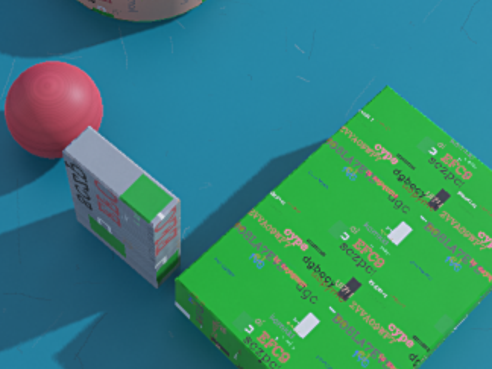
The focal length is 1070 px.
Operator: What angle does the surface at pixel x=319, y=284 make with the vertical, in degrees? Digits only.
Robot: 90
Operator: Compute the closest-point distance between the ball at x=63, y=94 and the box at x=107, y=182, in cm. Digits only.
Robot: 1.6
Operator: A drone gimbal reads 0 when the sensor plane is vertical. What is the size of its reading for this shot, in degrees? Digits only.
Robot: 65
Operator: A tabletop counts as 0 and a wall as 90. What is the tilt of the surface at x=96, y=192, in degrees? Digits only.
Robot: 90
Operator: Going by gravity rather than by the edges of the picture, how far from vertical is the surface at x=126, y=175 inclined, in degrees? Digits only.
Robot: 90
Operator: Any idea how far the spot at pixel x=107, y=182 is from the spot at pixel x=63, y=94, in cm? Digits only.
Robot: 6.0
